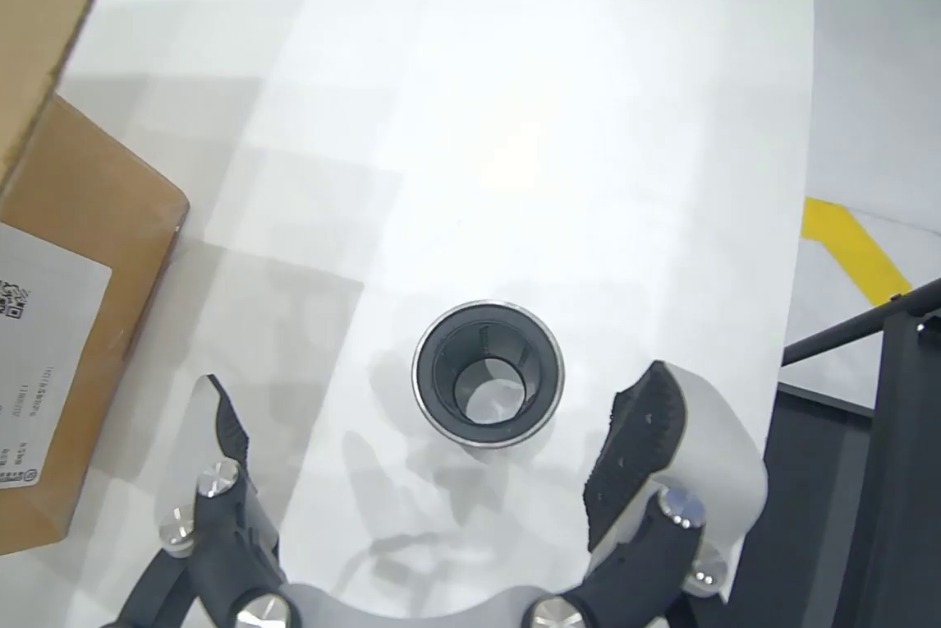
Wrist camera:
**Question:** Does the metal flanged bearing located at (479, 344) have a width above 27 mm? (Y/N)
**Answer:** Y

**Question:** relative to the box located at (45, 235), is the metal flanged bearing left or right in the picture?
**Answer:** right

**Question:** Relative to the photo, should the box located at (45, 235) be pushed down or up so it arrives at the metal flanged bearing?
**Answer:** down

